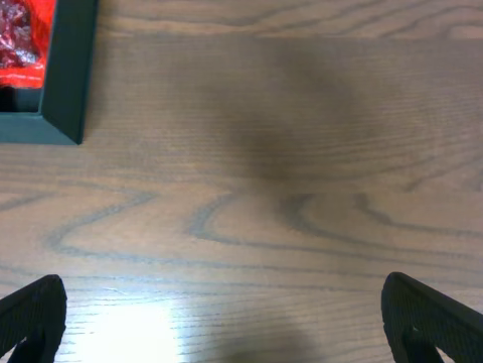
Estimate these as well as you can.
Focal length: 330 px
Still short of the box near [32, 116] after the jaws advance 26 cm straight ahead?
No.

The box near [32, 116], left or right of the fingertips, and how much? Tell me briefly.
The side-to-side move that centers the gripper on the box near [32, 116] is 14.3 cm left.

